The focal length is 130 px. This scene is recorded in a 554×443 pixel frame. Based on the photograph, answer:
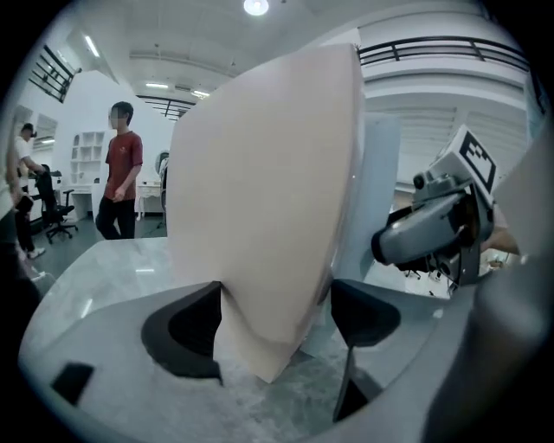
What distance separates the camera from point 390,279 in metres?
0.38
